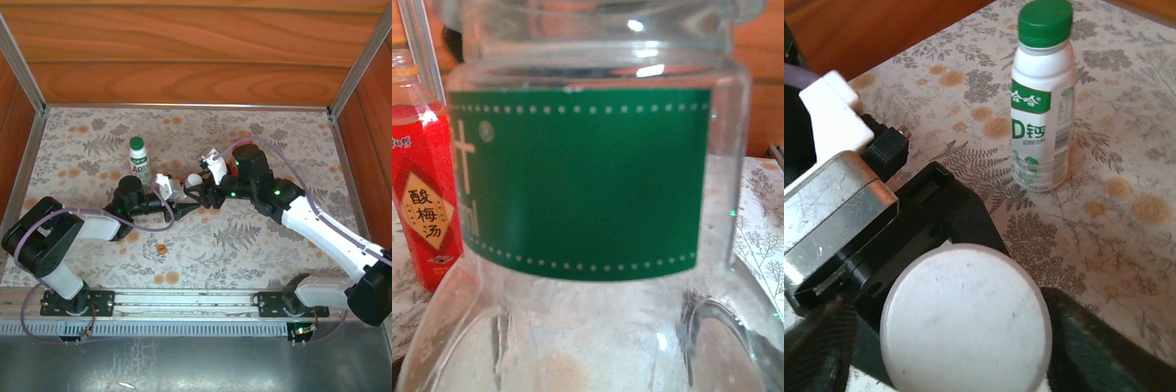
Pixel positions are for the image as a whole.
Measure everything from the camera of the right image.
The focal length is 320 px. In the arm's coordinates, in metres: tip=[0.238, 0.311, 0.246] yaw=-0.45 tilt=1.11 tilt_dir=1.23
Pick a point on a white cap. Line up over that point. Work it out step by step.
White cap: at (965, 322)
Spot straight below the gripper: (947, 305)
Error right in the picture ≈ 0.009 m
Error up in the picture ≈ -0.011 m
Picture right, in the arm's axes = (cos(yaw), sin(yaw)) = (cos(-0.45), sin(-0.45)) = (0.900, -0.435)
Picture up, in the arm's axes = (-sin(yaw), cos(yaw)) = (0.435, 0.900)
Move = error right × picture right + error up × picture up = 0.009 × (0.900, -0.435) + (-0.011) × (0.435, 0.900) = (0.003, -0.014) m
New position = tip + move = (0.238, 0.311) + (0.003, -0.014) = (0.241, 0.297) m
Distance to move = √(0.003² + (-0.014)²) = 0.014 m
Lined up before the move (within 0.02 m)? 0.014 < 0.02, so yes
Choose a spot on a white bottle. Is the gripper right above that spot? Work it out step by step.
White bottle: at (1041, 105)
Spot straight below the gripper: (947, 305)
Error right in the picture ≈ 0.066 m
Error up in the picture ≈ 0.194 m
Picture right, in the arm's axes = (cos(yaw), sin(yaw)) = (cos(-0.45), sin(-0.45)) = (0.900, -0.435)
Picture up, in the arm's axes = (-sin(yaw), cos(yaw)) = (0.435, 0.900)
Move = error right × picture right + error up × picture up = 0.066 × (0.900, -0.435) + 0.194 × (0.435, 0.900) = (0.144, 0.146) m
New position = tip + move = (0.238, 0.311) + (0.144, 0.146) = (0.382, 0.457) m
Distance to move = √(0.144² + 0.146²) = 0.205 m
Lined up (within 0.02 m)? 0.205 ≥ 0.02, so no
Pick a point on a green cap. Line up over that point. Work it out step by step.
Green cap: at (1045, 20)
Spot straight below the gripper: (947, 305)
Error right in the picture ≈ 0.070 m
Error up in the picture ≈ 0.209 m
Picture right, in the arm's axes = (cos(yaw), sin(yaw)) = (cos(-0.45), sin(-0.45)) = (0.900, -0.435)
Picture up, in the arm's axes = (-sin(yaw), cos(yaw)) = (0.435, 0.900)
Move = error right × picture right + error up × picture up = 0.070 × (0.900, -0.435) + 0.209 × (0.435, 0.900) = (0.154, 0.158) m
New position = tip + move = (0.238, 0.311) + (0.154, 0.158) = (0.392, 0.469) m
Distance to move = √(0.154² + 0.158²) = 0.221 m
Lined up before the move (within 0.02 m)? 0.221 ≥ 0.02, so no
